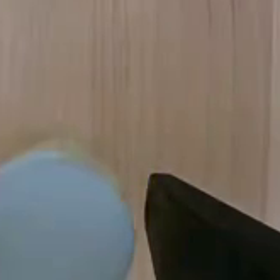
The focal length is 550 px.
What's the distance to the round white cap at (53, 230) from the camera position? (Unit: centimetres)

9.1 centimetres

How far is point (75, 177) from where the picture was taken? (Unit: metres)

0.091 metres

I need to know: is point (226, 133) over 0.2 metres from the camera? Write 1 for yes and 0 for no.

0

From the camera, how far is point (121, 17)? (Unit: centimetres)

14.9 centimetres

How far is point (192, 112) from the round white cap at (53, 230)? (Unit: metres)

0.073 metres

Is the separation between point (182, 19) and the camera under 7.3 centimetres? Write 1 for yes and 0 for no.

0

